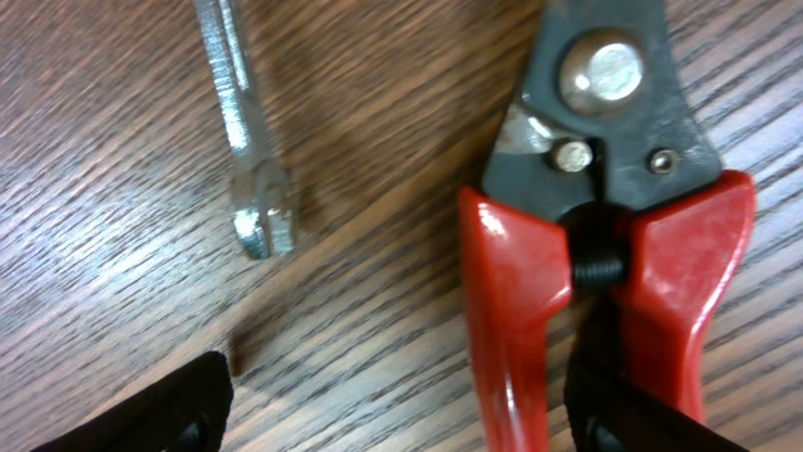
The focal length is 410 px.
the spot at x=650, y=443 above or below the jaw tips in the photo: Below
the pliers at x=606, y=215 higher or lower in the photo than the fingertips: Higher
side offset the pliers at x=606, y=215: Right 0.041 meters
